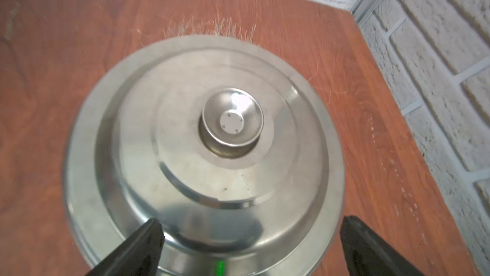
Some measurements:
the round steel lid at [197, 145] distance along gripper axis	6.8 cm
the round steel lid at [197, 145] left or right of hand	left
wrist image vertical delta from the gripper axis to the round steel lid at [197, 145]	0.3 cm up
